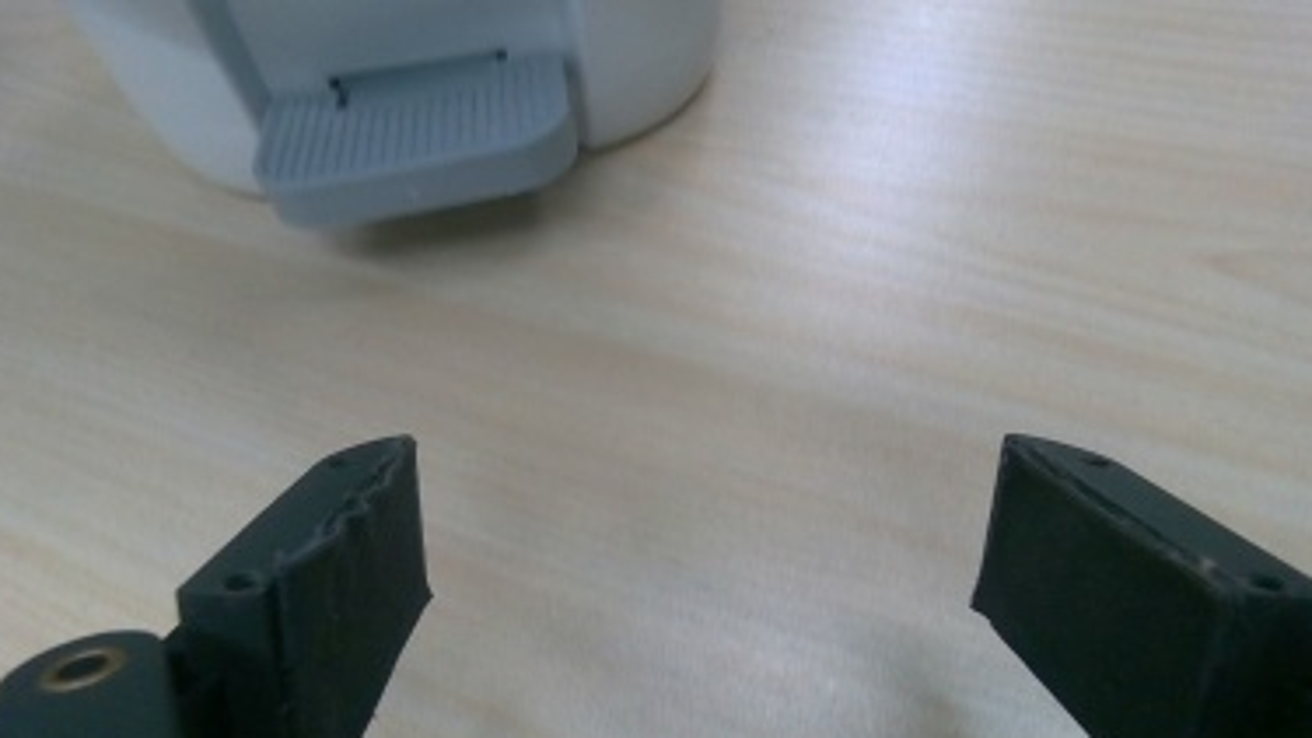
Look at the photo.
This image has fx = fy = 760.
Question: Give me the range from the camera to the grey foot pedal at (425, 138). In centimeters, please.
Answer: It's 15.9 centimeters away.

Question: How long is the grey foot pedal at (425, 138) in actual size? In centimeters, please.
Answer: Looks like 6.7 centimeters.

